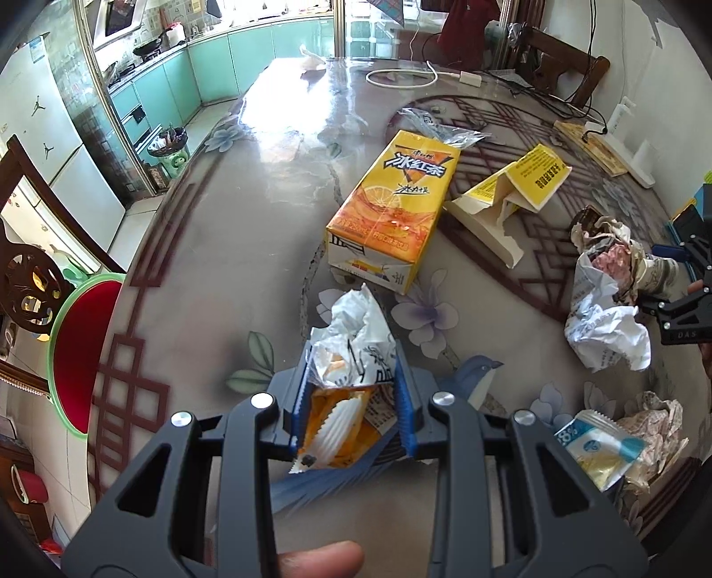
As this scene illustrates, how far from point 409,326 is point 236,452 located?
0.13m

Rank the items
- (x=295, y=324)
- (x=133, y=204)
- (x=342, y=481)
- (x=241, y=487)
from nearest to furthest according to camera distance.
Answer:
(x=241, y=487) < (x=342, y=481) < (x=295, y=324) < (x=133, y=204)

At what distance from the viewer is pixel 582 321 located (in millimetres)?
131

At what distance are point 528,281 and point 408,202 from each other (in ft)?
0.37

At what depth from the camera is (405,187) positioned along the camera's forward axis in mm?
172

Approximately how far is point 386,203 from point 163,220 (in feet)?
0.68

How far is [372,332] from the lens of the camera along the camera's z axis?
107mm

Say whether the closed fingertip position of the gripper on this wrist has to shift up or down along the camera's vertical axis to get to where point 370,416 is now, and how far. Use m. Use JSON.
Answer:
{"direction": "down", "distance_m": 0.022}

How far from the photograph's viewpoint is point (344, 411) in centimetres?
9.2

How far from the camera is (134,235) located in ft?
3.92

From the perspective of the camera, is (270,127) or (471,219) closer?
(471,219)

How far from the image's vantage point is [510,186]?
6.69 inches

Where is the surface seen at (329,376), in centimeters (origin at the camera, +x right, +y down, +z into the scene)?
(-0.9, 3.6, 9.6)

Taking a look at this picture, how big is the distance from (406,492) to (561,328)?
155 millimetres

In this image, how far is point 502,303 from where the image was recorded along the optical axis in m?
0.17

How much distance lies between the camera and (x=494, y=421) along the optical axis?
0.07m

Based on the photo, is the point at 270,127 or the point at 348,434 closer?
the point at 348,434

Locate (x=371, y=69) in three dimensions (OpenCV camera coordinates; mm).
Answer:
(33, -408, 417)

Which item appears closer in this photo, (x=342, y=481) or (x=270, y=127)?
(x=342, y=481)

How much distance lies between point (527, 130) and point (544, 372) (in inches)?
14.51

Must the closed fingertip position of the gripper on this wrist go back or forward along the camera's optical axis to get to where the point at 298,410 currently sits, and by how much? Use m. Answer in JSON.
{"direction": "back", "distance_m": 0.056}

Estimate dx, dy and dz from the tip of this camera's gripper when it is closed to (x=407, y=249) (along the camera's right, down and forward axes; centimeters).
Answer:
(2.9, -5.1, 1.5)

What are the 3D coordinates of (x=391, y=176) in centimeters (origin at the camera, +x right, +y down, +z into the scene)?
(2.5, -7.1, 17.8)

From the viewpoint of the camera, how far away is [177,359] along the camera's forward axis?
0.486 feet

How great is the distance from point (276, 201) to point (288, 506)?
0.724 ft

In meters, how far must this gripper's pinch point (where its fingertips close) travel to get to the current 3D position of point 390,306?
0.05

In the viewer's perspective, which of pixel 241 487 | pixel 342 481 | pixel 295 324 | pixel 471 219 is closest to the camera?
pixel 241 487
